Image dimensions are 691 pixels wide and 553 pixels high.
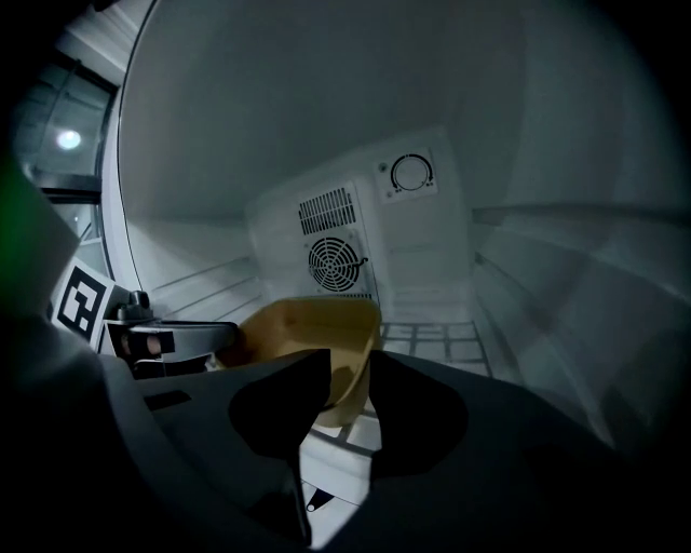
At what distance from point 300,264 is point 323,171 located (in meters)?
0.15

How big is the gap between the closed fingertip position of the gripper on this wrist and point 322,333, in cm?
6.7

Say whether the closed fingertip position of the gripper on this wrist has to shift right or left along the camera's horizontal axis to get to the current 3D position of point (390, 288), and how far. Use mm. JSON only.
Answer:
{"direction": "right", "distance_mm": 64}

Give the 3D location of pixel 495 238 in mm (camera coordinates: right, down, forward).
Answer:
(105, -24, 91)

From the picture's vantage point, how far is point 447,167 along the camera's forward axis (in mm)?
137

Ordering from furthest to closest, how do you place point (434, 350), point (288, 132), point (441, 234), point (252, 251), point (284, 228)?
point (252, 251), point (284, 228), point (441, 234), point (434, 350), point (288, 132)

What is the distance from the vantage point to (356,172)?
0.18m

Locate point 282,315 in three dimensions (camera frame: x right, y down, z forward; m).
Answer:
(-0.081, 0.054, 0.191)

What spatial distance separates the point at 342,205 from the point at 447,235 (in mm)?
134

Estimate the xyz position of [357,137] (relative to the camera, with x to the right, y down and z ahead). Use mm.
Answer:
(11, -145, 146)

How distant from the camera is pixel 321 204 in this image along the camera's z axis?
0.22 m

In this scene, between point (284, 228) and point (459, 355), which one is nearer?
point (459, 355)

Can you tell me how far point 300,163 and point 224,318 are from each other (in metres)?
0.27

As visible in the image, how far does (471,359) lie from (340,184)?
0.795 ft

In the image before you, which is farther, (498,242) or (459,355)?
(459,355)

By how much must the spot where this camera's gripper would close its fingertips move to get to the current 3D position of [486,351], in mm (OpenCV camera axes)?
(131, 18, 4)

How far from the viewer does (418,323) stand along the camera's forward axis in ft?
0.67

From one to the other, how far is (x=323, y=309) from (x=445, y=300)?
0.15m

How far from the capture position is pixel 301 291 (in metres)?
0.28

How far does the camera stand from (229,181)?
6.49 inches

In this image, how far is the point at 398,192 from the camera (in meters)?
0.17

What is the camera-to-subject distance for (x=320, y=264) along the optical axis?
23.6 cm

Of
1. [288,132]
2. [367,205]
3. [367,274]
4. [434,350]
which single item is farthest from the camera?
[367,274]

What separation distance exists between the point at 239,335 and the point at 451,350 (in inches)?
8.96

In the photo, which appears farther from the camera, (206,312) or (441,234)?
(206,312)

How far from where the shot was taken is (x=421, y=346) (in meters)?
0.16

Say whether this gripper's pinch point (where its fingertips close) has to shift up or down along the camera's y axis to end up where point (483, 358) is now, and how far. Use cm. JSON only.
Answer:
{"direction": "down", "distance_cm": 2.4}
